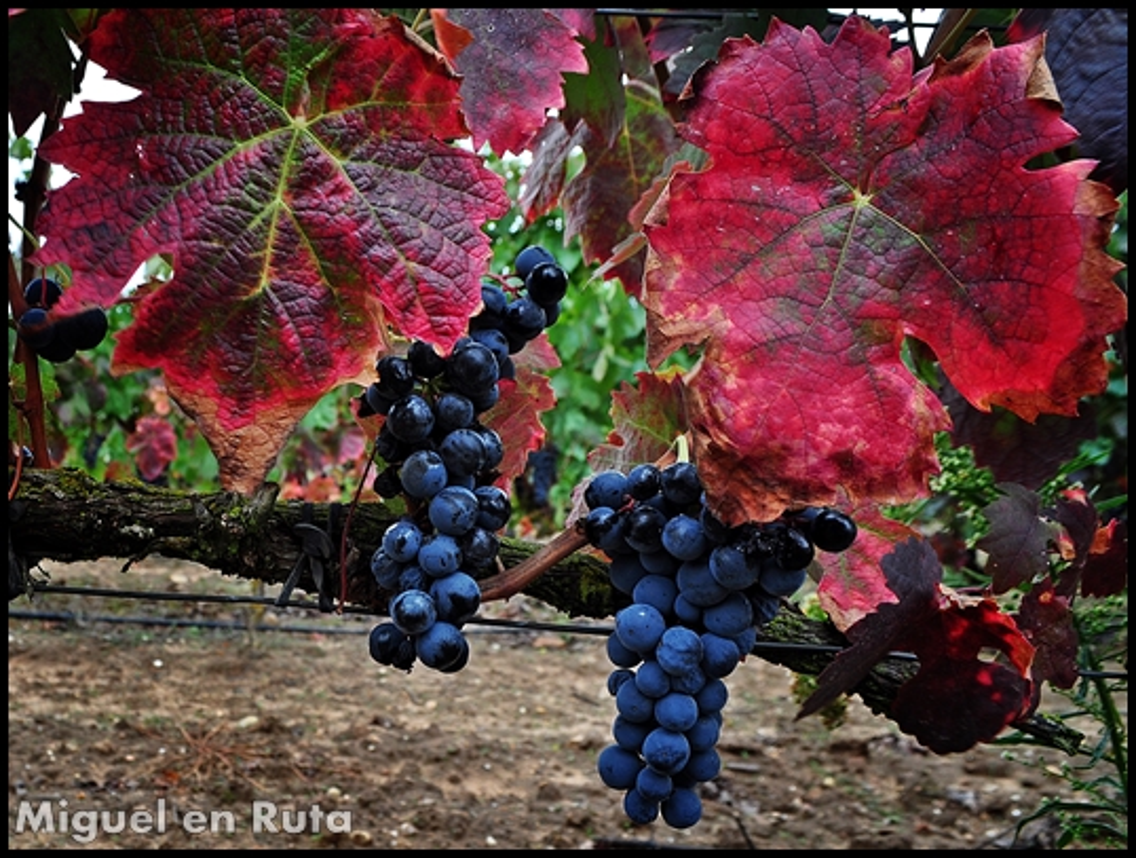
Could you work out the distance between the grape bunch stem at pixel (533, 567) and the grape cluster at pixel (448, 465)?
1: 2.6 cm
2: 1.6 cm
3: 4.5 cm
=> 3
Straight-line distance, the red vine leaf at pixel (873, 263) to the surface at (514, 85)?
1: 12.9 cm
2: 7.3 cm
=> 1
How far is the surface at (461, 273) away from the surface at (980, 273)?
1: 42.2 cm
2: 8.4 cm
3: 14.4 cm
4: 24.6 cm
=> 3
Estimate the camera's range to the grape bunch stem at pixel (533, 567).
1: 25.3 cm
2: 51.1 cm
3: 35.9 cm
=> 2
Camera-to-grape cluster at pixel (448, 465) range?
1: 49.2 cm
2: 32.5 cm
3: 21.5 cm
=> 1
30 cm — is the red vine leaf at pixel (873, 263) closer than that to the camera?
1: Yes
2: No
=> 2
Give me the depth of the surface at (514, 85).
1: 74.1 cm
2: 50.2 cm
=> 2
